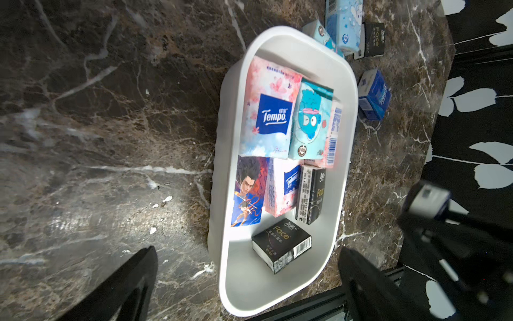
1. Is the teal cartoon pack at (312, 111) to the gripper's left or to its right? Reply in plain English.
Compared with the jaws, the teal cartoon pack at (312, 111) is off to the right.
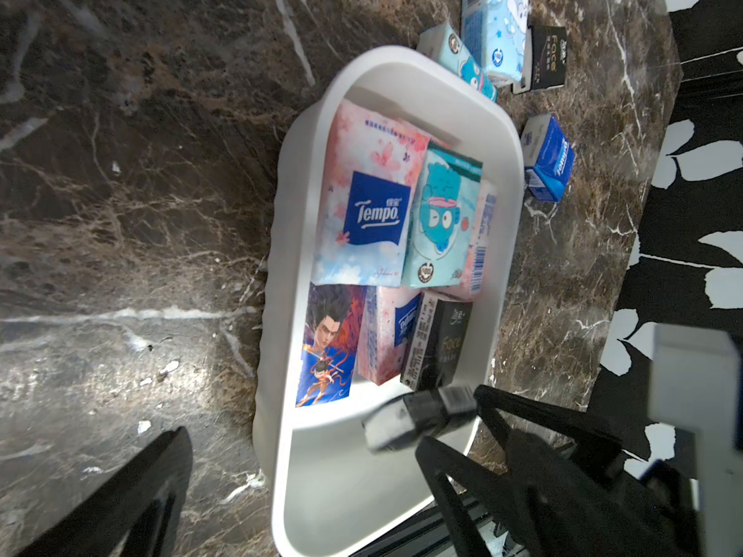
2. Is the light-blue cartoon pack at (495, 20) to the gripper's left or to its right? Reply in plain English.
Compared with the jaws, the light-blue cartoon pack at (495, 20) is off to the right.
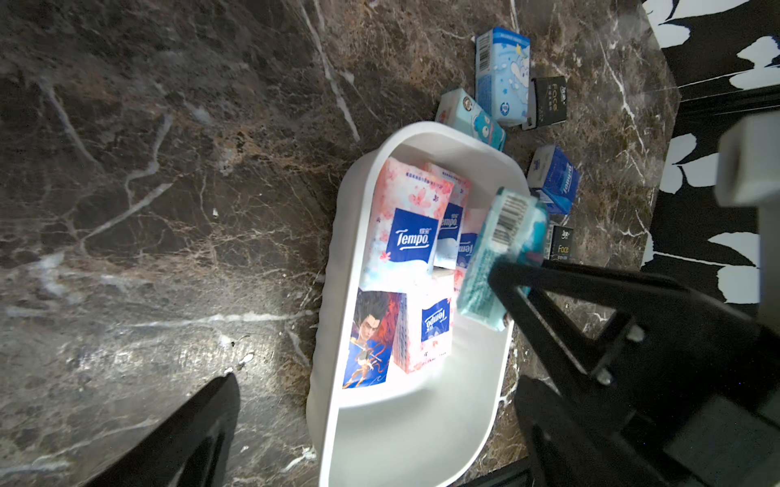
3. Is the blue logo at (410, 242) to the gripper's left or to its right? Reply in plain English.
Compared with the jaws, the blue logo at (410, 242) is off to the right.
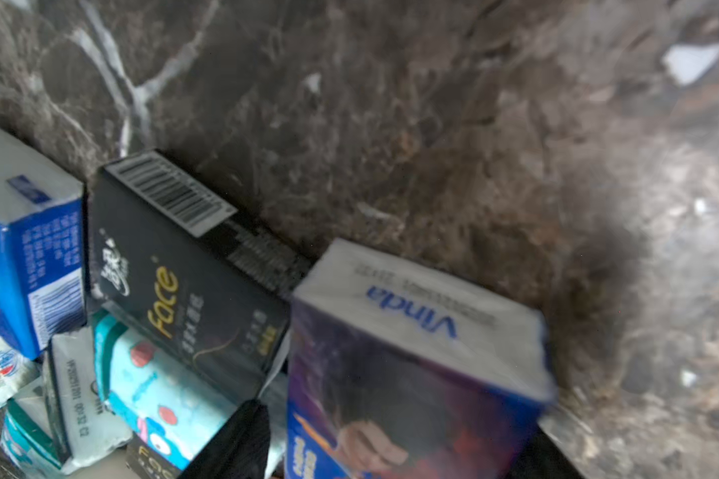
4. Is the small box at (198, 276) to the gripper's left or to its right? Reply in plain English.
Compared with the jaws, the small box at (198, 276) is off to the left.
